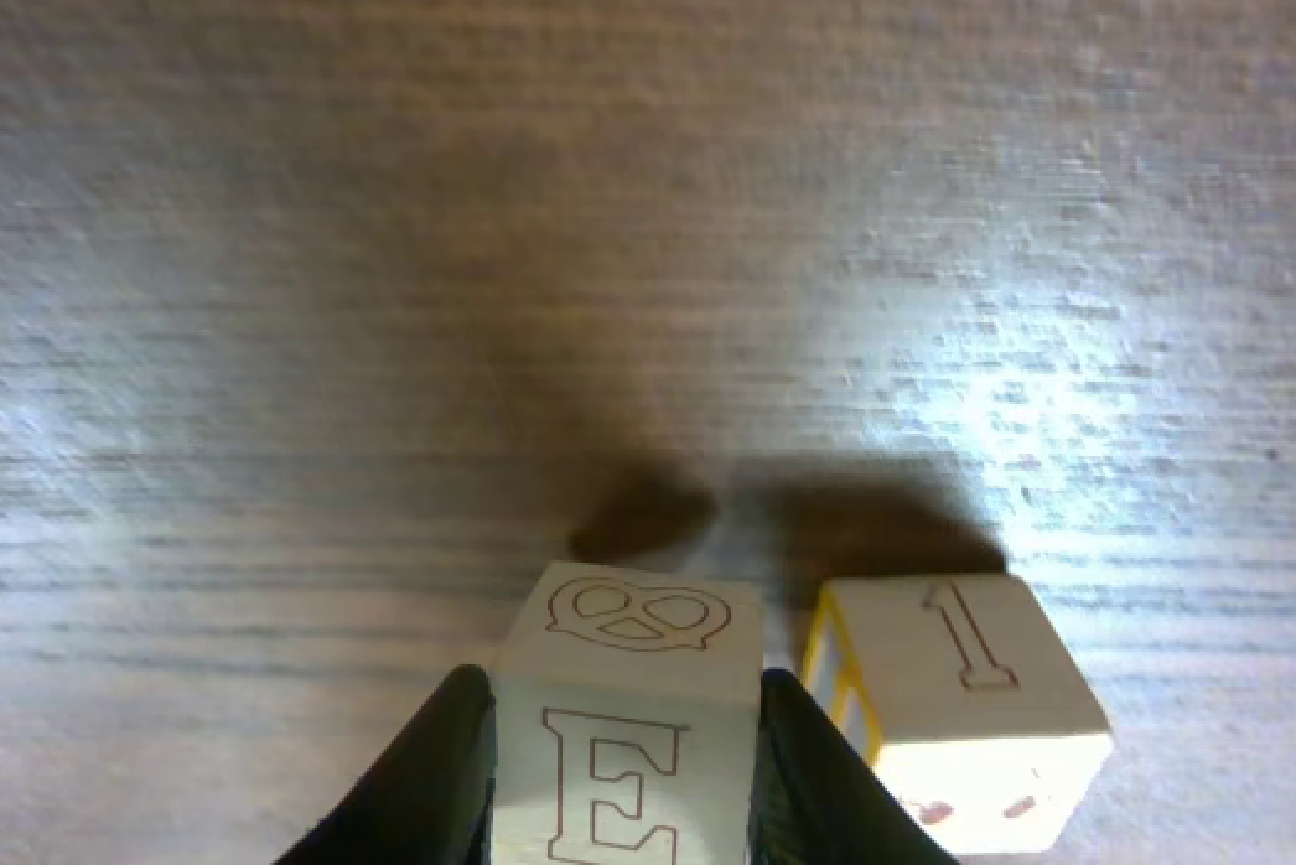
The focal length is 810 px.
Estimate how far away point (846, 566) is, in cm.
12.5
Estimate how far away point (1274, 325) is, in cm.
10.3
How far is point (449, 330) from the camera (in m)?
0.098
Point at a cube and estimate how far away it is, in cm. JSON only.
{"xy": [628, 667], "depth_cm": 8.5}
